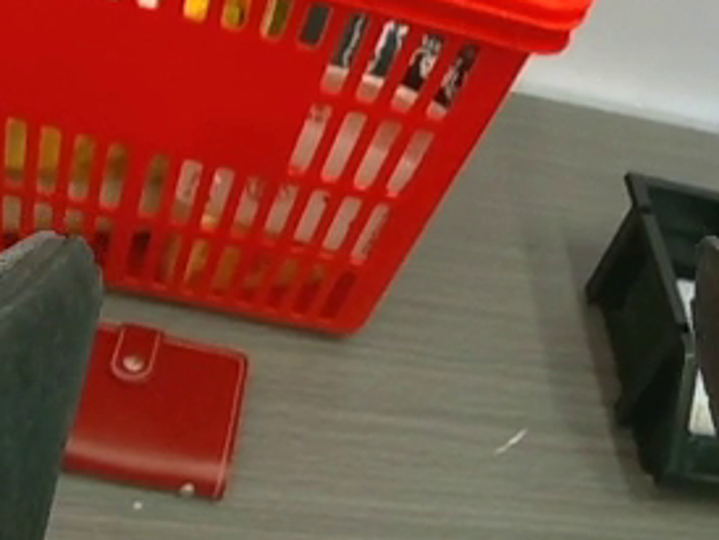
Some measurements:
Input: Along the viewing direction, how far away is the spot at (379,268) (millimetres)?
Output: 505
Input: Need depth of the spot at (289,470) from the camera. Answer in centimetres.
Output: 48.9
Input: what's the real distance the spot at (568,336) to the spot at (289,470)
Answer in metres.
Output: 0.196
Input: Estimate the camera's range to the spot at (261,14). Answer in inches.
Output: 15.4
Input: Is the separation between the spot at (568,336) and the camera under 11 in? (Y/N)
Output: N.
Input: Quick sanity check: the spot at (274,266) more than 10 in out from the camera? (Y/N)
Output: Y.
